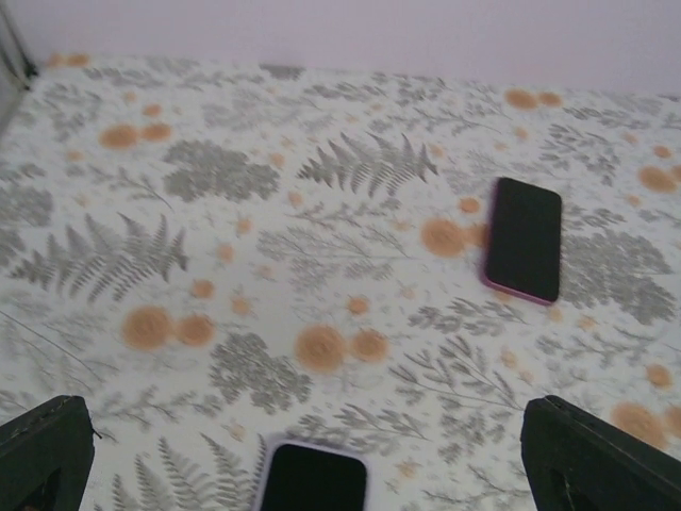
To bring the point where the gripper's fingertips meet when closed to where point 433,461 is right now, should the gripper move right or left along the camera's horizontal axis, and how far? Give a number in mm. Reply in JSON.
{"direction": "right", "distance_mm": 75}

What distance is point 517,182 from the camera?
1.683 ft

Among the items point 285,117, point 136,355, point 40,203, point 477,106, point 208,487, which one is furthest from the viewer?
point 477,106

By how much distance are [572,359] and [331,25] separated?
17.49 inches

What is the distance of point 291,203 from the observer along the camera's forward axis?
466 millimetres

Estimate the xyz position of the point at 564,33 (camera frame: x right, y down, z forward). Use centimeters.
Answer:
(26.7, -26.6, 57.2)

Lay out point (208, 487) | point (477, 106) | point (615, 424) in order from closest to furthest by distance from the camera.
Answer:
point (208, 487) → point (615, 424) → point (477, 106)

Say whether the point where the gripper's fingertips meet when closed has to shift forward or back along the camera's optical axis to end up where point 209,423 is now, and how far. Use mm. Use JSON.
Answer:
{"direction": "forward", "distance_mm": 243}

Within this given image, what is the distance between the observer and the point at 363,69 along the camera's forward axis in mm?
604

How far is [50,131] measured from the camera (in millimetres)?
481

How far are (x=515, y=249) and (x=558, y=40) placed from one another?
0.982 ft

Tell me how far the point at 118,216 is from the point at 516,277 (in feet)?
1.253

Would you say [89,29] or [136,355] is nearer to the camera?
[136,355]

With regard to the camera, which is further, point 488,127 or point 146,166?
point 488,127

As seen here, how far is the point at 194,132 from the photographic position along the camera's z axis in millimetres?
506

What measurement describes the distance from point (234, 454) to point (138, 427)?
2.93 inches

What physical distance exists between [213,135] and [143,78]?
0.456ft

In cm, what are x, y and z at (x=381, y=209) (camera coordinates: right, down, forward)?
(4.1, -4.7, 47.7)

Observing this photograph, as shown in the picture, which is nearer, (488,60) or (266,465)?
(266,465)

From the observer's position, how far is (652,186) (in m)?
0.546

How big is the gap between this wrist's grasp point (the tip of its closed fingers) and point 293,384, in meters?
0.280

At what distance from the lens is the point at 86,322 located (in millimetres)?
368

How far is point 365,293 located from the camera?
0.420 meters

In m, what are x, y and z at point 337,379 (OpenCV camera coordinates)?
(-0.003, 0.099, 0.372)

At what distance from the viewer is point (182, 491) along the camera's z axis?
1.019 feet

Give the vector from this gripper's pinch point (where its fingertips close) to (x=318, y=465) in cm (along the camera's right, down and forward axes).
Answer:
(-0.9, 11.4, 22.9)

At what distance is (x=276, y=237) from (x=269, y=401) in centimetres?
15.6
